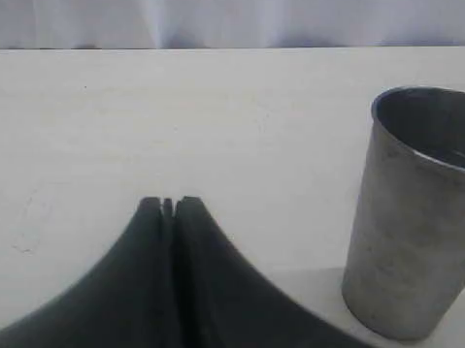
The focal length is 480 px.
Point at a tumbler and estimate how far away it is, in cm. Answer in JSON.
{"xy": [418, 211], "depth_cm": 24.2}
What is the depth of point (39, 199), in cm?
40.7
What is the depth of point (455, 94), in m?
0.28
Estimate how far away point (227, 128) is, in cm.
50.5
